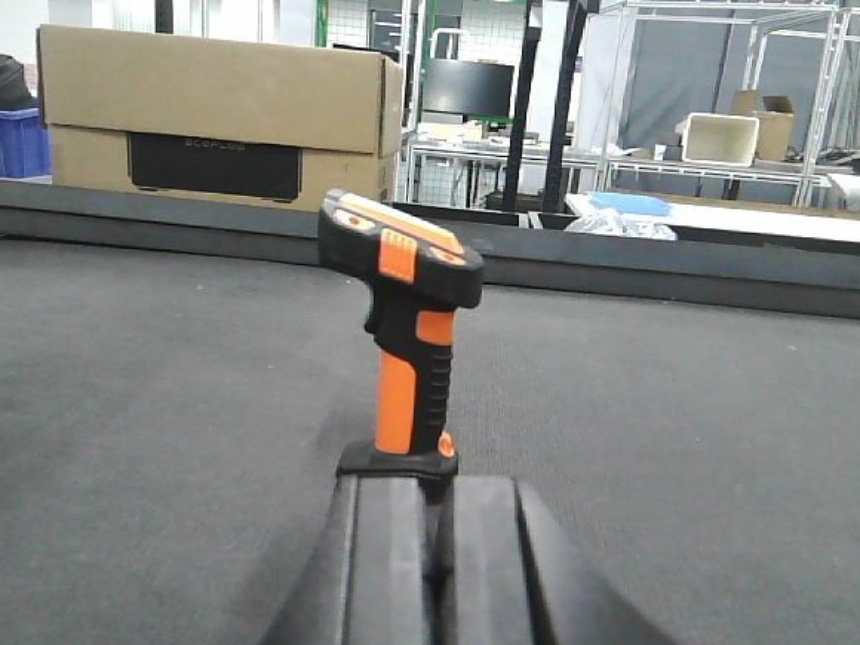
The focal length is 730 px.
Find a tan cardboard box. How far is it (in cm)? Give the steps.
Pixel: (194, 117)
Endpoints: (209, 197), (223, 41)
Size in pixels = sqrt((223 - 209)^2 + (197 - 41)^2) = 157 px
Actual size: about 21.1 cm
Depth = focal length * actual size / size in pixels = 730 * 21.1 / 157 = 98.1 cm
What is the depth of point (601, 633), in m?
0.08
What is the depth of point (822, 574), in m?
0.42
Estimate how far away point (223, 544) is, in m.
0.40
